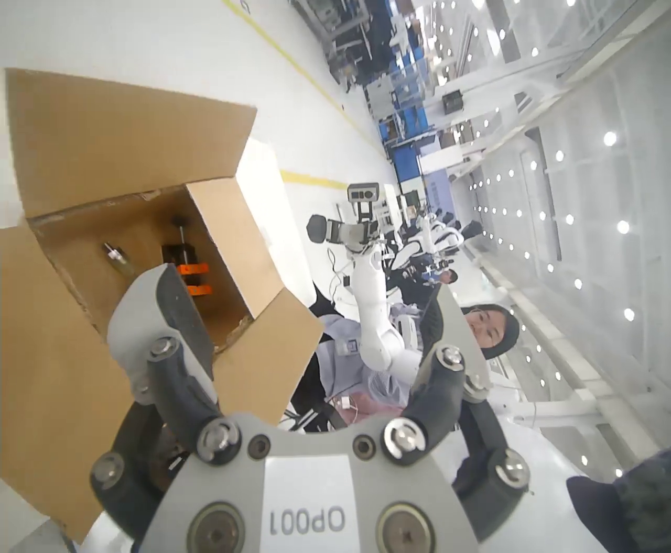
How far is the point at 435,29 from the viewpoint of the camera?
554.8 centimetres

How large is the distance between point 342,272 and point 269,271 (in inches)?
100.33

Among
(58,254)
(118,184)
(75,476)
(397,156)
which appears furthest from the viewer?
(397,156)

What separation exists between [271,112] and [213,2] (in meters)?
0.87

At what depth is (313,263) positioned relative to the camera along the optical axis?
2.40 meters

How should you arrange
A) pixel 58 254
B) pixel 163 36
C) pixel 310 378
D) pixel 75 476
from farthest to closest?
pixel 163 36, pixel 310 378, pixel 58 254, pixel 75 476

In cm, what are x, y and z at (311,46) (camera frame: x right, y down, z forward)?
(-11.3, -340.0, 362.2)

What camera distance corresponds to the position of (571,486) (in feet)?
1.06

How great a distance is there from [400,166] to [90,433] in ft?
27.59

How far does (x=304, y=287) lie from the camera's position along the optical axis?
2.967ft

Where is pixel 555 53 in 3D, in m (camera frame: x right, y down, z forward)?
(4.706, -4.342, 4.341)

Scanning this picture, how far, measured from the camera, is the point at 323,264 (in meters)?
2.61

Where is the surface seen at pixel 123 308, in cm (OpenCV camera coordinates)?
(-6.5, 1.2, 8.2)

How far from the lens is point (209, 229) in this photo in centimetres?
37.0

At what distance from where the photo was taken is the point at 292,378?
378 mm

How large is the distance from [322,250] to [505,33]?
6938mm

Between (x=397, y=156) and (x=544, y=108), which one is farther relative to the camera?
(x=397, y=156)

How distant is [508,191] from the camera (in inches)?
274.48

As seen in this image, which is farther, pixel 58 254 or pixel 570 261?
pixel 570 261

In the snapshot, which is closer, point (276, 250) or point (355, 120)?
point (276, 250)

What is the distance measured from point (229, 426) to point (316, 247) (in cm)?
250.5

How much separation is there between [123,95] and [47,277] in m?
0.17

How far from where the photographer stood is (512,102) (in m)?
5.72
